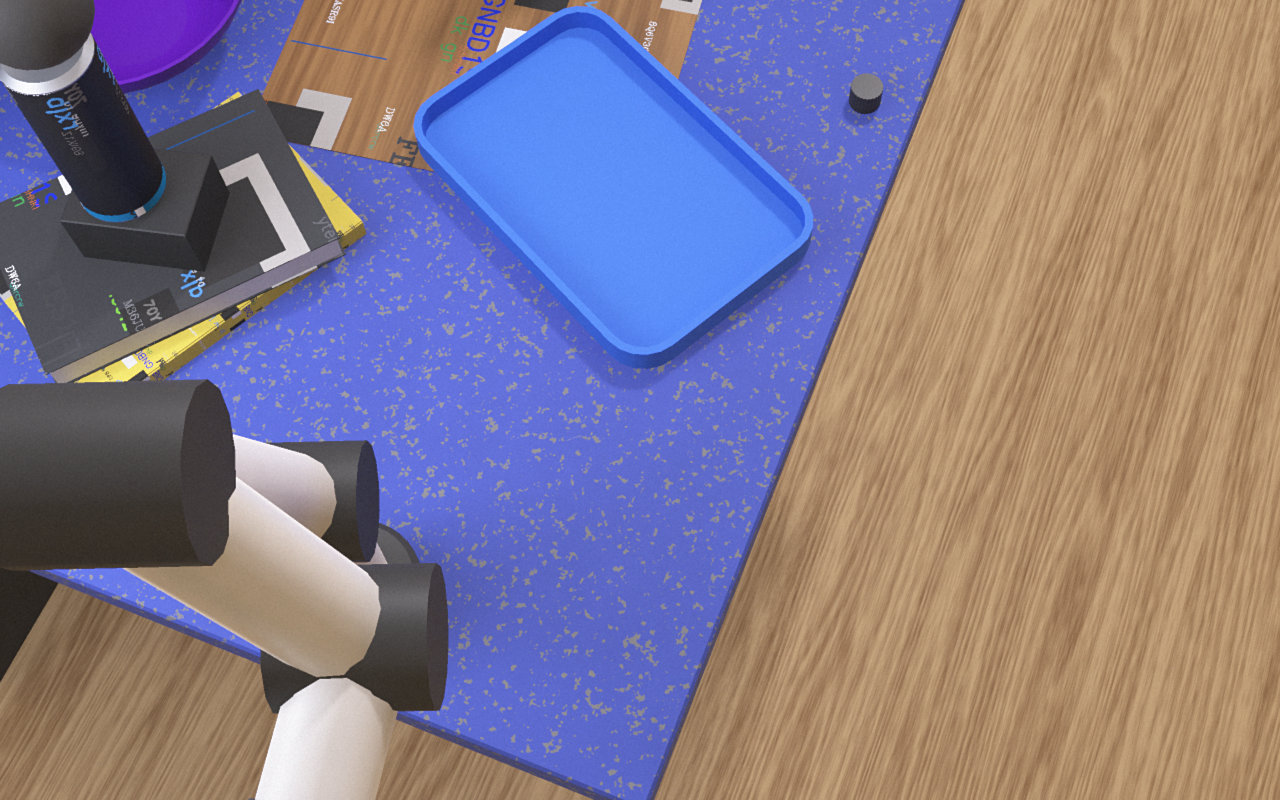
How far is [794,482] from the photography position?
1.779 m

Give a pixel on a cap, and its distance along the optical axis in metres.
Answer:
[865, 93], 1.019 metres

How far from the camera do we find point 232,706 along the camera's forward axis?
167.9 cm

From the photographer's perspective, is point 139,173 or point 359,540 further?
point 139,173

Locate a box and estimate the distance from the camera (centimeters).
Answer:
(165, 225), 91.1 centimeters

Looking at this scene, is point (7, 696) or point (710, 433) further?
point (7, 696)

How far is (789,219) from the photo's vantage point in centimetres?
99.2

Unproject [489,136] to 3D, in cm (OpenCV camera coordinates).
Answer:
(-10.2, -17.9, 102.6)

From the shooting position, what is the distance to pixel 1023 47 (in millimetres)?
2044

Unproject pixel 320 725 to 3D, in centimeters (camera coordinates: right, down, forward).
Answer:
(-12.4, 12.6, 58.5)

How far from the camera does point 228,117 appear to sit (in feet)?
3.274

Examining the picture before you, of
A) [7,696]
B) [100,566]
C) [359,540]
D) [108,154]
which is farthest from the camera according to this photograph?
[7,696]

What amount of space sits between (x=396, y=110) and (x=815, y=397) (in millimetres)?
894

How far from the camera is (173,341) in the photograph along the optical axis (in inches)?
37.41

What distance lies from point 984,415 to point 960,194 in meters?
0.314

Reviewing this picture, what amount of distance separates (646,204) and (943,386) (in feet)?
2.990

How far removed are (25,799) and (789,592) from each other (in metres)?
0.870

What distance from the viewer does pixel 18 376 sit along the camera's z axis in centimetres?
96.0

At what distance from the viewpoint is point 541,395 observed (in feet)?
3.102
